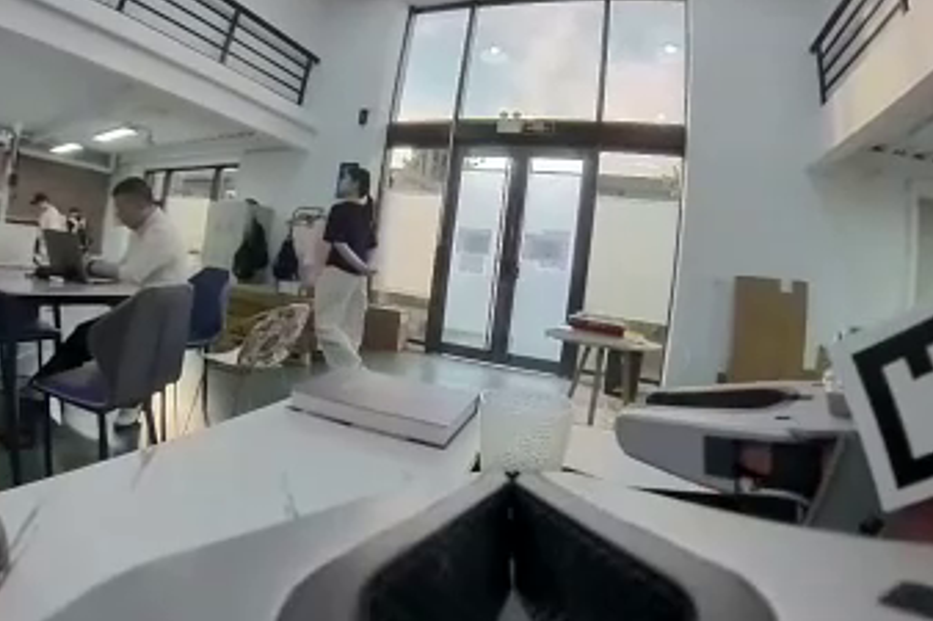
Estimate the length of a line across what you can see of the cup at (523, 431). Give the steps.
Actual size ~ 7.1 cm
Opposite edges: (481, 431), (570, 431)
Apparent size = 570 - 481 = 89 px
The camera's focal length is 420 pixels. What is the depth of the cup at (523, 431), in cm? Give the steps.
Distance from the camera = focal length * actual size / apparent size = 420 * 7.1 / 89 = 33.5 cm
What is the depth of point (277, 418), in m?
0.503
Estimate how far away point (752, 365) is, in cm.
326.8
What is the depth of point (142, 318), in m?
1.053
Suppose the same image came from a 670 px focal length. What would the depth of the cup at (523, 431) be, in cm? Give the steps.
Distance from the camera = focal length * actual size / apparent size = 670 * 7.1 / 89 = 53.4 cm
